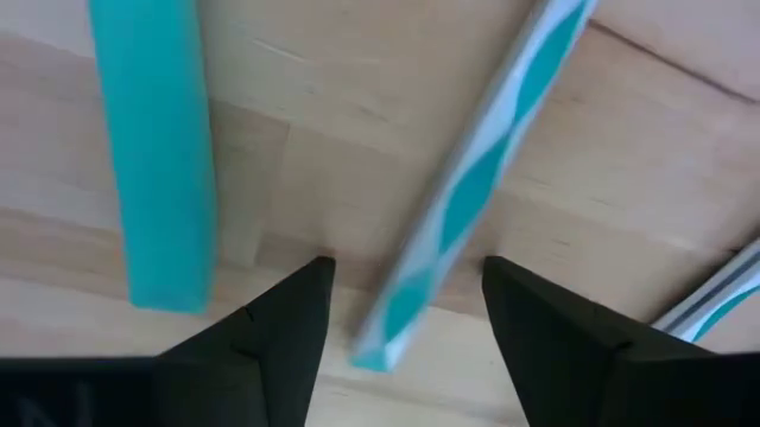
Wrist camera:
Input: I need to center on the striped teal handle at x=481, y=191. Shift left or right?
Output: Right.
